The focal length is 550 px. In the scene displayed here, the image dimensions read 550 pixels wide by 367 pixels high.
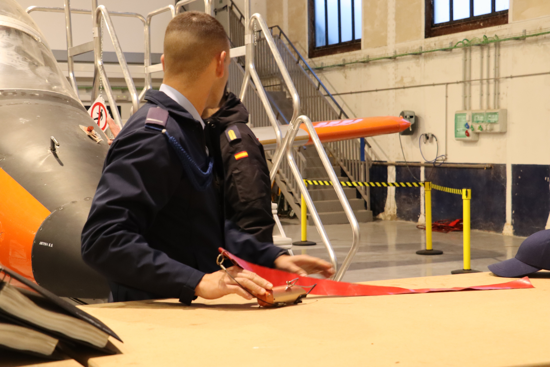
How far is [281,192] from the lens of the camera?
12875mm

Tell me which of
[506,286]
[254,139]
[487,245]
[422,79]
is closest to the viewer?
[506,286]

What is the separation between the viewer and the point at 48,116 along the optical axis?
3.43 m

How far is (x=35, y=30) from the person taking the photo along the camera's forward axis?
13.8 ft

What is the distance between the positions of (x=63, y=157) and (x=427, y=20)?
32.4 ft

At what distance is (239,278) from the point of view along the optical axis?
145cm

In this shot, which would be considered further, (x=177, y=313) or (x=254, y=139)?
(x=254, y=139)

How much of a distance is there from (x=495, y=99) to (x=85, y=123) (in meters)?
8.42

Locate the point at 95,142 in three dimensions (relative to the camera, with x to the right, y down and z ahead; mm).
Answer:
(-1109, -253, 3398)

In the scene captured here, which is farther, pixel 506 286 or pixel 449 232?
pixel 449 232

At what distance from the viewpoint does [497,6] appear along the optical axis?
10.1 m

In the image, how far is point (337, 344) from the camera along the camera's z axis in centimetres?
111

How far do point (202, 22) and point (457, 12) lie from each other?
10.2 metres

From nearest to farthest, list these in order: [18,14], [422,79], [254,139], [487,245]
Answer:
[254,139] → [18,14] → [487,245] → [422,79]

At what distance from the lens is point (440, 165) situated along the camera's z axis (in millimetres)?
11281

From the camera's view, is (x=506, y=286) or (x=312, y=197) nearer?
(x=506, y=286)

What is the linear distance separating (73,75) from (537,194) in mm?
7719

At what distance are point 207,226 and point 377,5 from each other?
459 inches

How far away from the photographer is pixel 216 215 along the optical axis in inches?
68.5

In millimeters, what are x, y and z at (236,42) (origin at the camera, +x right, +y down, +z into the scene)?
(-1099, -4052, 15867)

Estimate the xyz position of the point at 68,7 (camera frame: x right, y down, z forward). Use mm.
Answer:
(-2142, -1824, 5727)

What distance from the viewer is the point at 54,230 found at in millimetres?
2570

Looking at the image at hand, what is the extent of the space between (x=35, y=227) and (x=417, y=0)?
10454mm
